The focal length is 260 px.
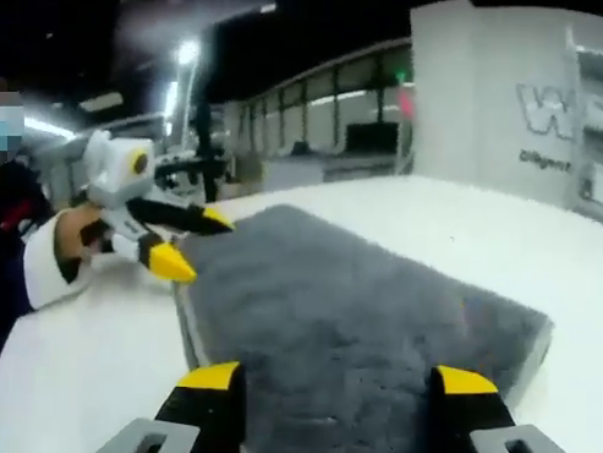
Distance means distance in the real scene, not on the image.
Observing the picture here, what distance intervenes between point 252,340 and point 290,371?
30mm

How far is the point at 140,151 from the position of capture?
226 mm

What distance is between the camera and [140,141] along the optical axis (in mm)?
231

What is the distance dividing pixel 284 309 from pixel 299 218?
0.171 metres

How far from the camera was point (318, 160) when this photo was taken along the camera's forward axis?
2.135m

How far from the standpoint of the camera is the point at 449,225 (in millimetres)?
358

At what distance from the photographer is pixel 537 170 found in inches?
60.24

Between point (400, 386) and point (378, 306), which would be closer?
point (400, 386)

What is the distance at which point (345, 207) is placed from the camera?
18.95 inches

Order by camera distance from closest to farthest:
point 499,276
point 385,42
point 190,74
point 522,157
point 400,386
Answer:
point 400,386
point 499,276
point 190,74
point 522,157
point 385,42

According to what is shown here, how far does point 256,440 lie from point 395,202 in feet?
1.657

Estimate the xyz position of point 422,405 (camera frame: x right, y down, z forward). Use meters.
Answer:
(0.045, 0.068, 0.073)

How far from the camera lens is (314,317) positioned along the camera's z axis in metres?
0.137

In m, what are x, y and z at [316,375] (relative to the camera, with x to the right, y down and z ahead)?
(0.005, 0.065, 0.100)

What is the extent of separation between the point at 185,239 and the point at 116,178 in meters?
0.113

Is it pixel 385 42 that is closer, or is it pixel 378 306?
pixel 378 306

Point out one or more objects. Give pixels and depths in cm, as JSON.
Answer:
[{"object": "towel", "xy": [339, 301], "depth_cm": 14.8}]

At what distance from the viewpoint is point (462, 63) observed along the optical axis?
1.715 meters
